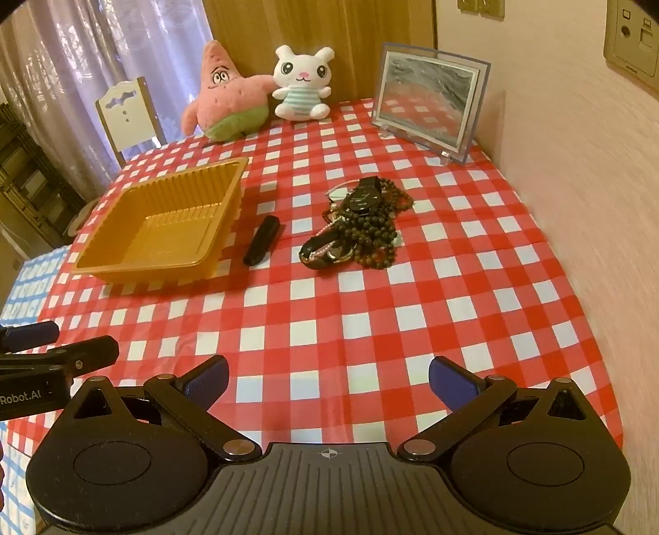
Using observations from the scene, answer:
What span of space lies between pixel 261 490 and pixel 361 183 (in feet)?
1.279

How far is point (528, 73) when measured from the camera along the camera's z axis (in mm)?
265

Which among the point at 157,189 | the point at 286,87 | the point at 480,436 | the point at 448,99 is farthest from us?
the point at 286,87

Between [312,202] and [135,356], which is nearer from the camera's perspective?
[135,356]

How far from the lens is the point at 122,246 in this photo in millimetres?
436

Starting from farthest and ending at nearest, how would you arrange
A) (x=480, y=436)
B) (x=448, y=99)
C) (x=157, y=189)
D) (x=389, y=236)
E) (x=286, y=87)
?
(x=286, y=87) → (x=157, y=189) → (x=448, y=99) → (x=389, y=236) → (x=480, y=436)

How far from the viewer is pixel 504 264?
31.1 centimetres

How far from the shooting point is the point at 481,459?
49mm

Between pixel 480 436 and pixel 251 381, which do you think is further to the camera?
pixel 251 381

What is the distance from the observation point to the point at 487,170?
41.3 cm

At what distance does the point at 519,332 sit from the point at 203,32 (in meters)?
1.673

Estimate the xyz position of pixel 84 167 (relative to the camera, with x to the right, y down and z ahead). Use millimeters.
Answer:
(-1648, -786, 1474)

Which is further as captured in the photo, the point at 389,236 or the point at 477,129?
the point at 477,129

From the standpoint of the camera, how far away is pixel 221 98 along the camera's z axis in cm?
51.8

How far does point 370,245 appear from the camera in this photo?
32.8 cm

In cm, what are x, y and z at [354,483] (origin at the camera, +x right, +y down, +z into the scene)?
(0.4, 3.6, 4.7)

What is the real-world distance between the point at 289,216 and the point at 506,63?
0.399m

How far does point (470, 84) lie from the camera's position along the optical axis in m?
0.344

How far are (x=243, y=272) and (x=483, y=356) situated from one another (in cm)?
28.3

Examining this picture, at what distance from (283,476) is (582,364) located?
1.040 ft

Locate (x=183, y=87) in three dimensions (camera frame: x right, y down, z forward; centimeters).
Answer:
(-74.8, -100.8, 121.9)

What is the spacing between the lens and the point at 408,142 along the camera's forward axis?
494mm

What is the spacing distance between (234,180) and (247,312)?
18.2 cm
